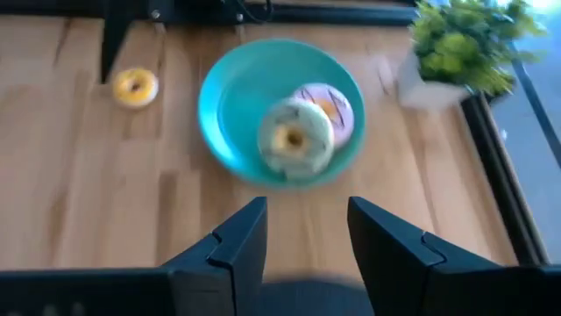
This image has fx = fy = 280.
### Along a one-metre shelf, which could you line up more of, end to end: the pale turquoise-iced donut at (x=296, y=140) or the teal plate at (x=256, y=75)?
the pale turquoise-iced donut

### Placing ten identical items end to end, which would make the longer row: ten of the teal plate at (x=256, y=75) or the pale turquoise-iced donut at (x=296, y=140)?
the teal plate

